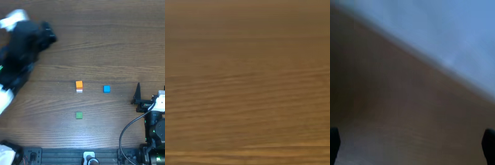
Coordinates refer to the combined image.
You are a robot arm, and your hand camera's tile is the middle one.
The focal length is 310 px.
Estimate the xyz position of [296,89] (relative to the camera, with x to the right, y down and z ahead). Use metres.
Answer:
(0.060, 0.008, 0.387)

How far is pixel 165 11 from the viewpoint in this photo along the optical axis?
0.550 m

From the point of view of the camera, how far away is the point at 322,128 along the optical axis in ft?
1.109

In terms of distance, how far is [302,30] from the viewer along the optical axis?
500mm

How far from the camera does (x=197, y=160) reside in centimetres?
30.5

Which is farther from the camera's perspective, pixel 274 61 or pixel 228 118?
pixel 274 61

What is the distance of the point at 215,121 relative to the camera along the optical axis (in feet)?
1.132

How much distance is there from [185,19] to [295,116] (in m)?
0.280

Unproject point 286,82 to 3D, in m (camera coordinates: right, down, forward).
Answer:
(0.048, 0.000, 0.397)

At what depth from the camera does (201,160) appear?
1.002 feet

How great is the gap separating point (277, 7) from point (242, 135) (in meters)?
0.315

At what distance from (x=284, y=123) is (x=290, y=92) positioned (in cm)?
5.3

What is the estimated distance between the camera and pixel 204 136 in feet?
1.081

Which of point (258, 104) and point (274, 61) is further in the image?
point (274, 61)

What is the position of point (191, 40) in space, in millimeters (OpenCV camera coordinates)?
(-86, -66, 475)

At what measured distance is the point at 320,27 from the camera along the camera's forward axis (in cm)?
50.9

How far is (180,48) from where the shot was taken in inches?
18.04

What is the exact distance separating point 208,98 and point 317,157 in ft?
0.460

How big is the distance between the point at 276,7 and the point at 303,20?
2.50 inches
